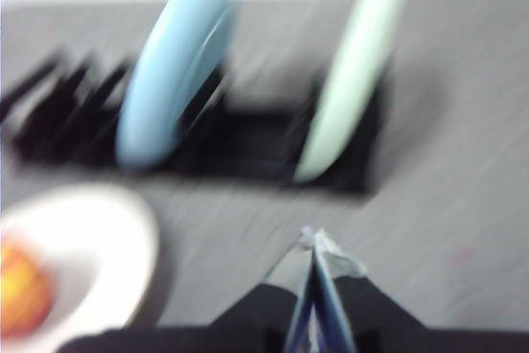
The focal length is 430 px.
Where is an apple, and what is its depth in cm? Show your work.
Pixel: (22, 290)
Edges: (27, 250), (27, 337)
Span in the image = 337 - 250 = 87 px
Actual span ≈ 6.3 cm
Distance = focal length * actual span / span in the image = 430 * 6.3 / 87 = 31.1 cm
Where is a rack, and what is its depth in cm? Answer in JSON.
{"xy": [240, 143], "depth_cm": 47.1}
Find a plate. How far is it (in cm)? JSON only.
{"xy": [96, 239], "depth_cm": 38.7}
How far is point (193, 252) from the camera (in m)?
0.377
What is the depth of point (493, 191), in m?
0.386
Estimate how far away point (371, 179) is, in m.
0.414
